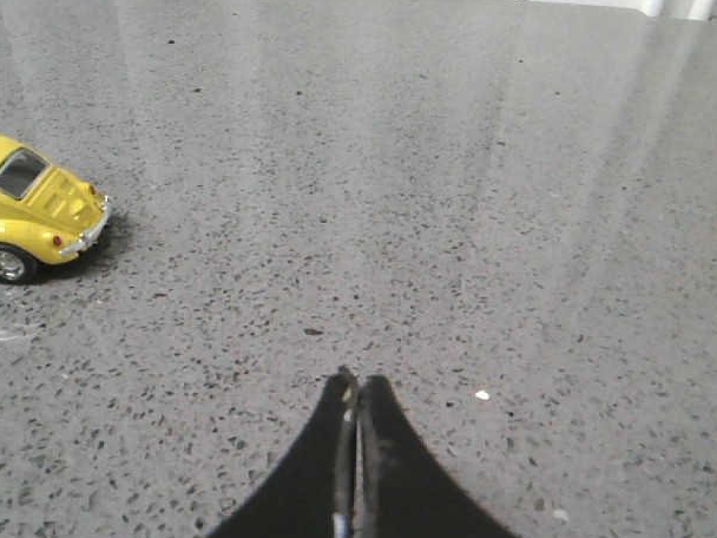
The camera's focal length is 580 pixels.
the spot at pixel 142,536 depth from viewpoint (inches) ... 5
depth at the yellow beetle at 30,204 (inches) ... 8
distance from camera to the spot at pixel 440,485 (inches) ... 3
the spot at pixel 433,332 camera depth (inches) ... 8
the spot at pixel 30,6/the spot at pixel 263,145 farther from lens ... spot at pixel 30,6
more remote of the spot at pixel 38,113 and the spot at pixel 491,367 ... spot at pixel 38,113
